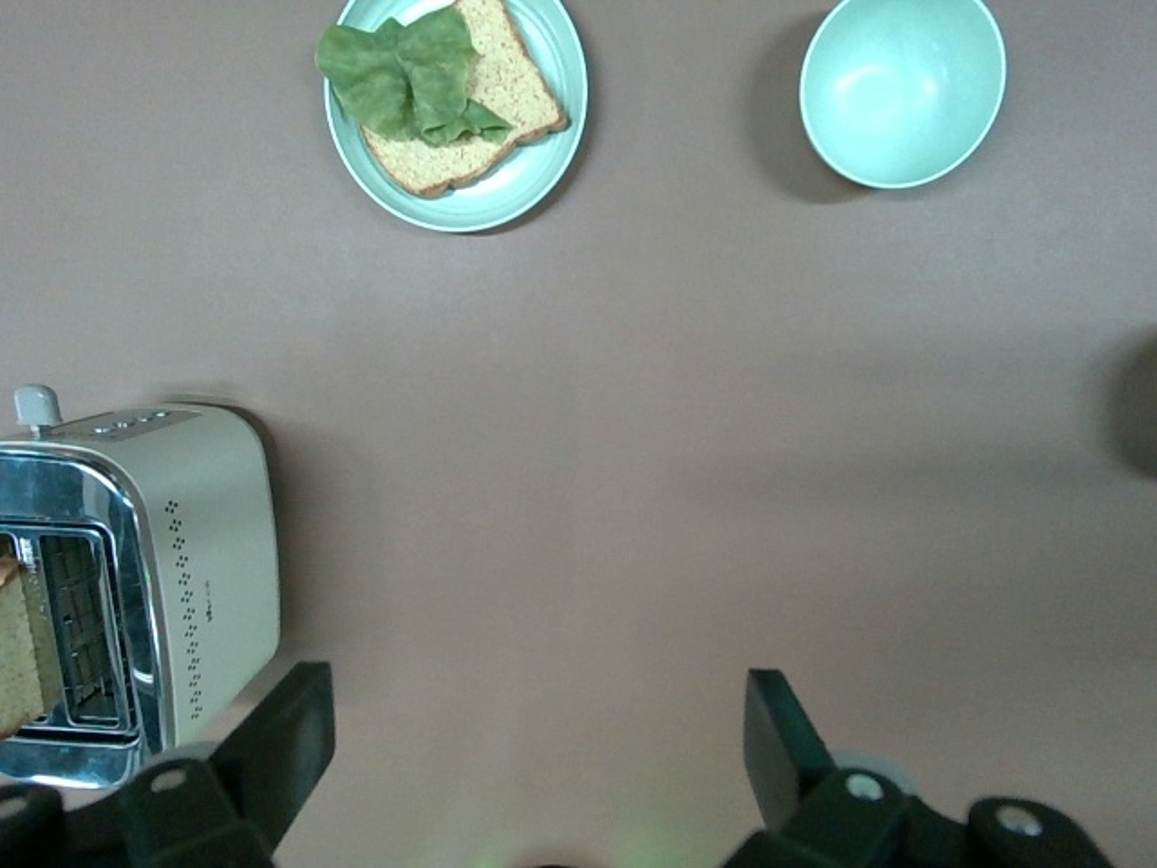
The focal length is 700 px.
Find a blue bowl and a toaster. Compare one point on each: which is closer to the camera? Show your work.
Blue bowl: at (901, 82), depth ≈ 50.7 cm
Toaster: at (134, 510), depth ≈ 44.5 cm
Comparison: 44.5 < 50.7
Answer: toaster
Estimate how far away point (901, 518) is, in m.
0.59
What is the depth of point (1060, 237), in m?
0.53
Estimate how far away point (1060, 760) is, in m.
0.62
